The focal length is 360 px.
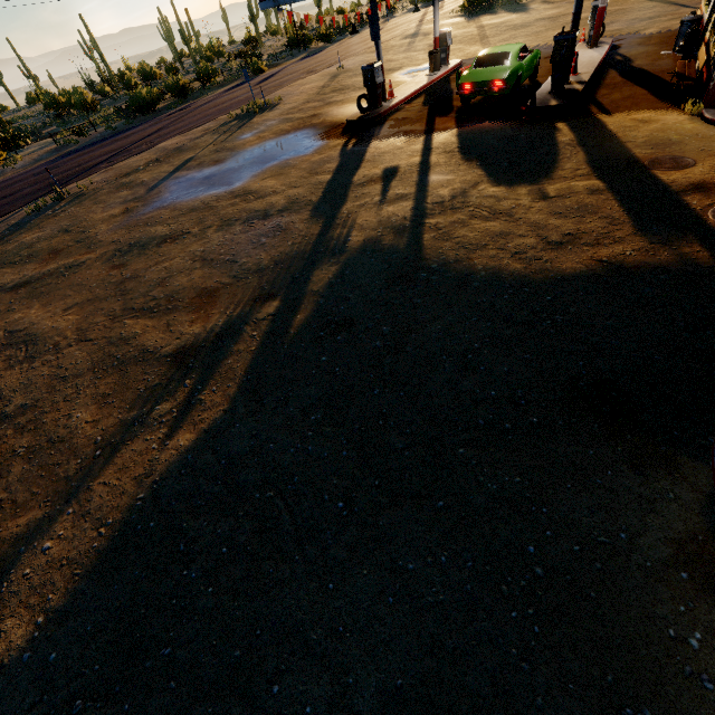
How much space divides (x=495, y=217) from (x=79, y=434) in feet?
28.1

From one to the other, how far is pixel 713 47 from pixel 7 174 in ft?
107

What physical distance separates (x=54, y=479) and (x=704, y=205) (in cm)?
1137

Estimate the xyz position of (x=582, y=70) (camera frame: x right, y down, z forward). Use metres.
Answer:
(8.61, -10.97, 13.68)

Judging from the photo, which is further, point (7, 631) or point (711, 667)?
point (7, 631)

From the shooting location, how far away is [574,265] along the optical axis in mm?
5973

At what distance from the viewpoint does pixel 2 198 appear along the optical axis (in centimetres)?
1656

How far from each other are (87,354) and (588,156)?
1196 centimetres

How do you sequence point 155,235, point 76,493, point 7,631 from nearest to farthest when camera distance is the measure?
point 7,631 → point 76,493 → point 155,235

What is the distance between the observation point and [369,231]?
8102mm

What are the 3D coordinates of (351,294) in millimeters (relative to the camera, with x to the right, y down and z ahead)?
(-114, -1170, 6629)

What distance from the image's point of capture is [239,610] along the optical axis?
346 cm

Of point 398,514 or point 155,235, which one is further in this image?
point 155,235

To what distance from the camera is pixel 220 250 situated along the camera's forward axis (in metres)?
8.89

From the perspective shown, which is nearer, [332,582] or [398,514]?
[332,582]

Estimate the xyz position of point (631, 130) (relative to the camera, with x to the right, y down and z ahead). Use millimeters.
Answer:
(7138, -5917, 9305)

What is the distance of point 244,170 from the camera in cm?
1327

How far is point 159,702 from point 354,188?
34.6 ft

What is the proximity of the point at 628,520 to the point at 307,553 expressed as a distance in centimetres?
307

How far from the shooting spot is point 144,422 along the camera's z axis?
5387 millimetres

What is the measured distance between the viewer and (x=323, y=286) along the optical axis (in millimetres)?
6973

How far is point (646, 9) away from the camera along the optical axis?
71.3ft

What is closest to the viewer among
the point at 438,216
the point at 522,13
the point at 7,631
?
the point at 7,631
